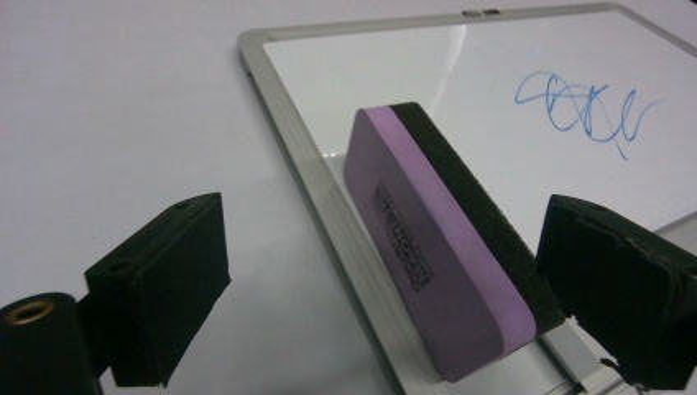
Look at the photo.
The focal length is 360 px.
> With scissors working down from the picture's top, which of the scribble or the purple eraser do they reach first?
the scribble
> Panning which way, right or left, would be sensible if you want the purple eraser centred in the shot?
right
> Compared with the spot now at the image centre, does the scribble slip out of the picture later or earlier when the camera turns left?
earlier
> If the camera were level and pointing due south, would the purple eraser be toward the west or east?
west
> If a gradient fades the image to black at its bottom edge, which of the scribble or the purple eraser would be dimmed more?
the purple eraser
